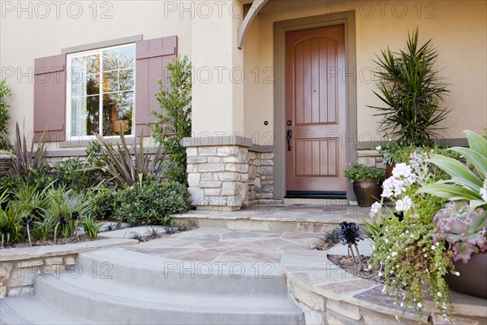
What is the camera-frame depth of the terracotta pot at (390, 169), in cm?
463.7
